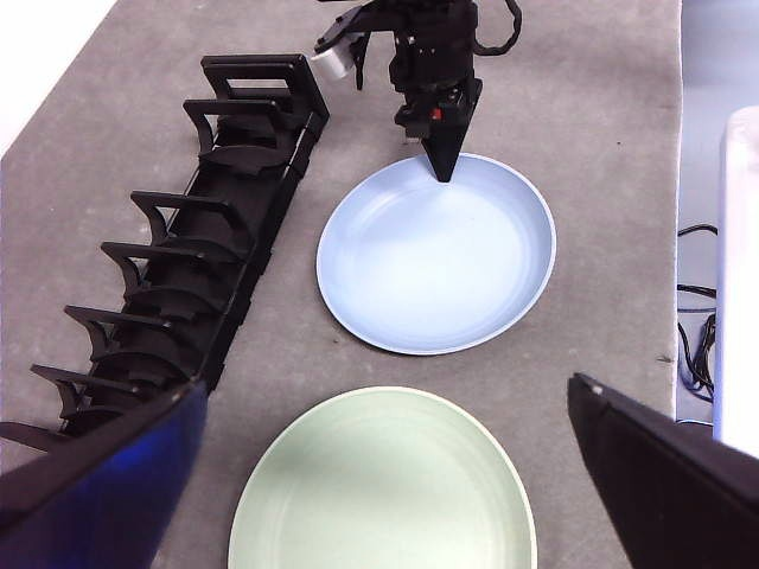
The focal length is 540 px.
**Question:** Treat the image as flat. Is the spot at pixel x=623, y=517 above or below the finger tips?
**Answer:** Below

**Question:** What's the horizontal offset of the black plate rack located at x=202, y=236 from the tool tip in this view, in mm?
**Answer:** Left 177 mm

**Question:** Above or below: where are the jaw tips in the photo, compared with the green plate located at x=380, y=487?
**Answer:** Above

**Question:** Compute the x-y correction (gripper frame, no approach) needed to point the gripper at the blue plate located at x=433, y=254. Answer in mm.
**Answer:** Right 39 mm, down 66 mm

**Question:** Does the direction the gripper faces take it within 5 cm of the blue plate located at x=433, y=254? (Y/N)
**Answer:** N

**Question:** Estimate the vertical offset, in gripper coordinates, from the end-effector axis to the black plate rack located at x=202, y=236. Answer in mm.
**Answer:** Down 64 mm

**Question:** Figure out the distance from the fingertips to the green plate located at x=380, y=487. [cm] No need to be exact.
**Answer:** ~27 cm

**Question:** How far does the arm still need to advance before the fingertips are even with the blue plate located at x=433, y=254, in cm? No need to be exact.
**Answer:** ~33 cm

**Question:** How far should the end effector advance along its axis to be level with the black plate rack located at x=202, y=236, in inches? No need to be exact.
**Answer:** ~15 in

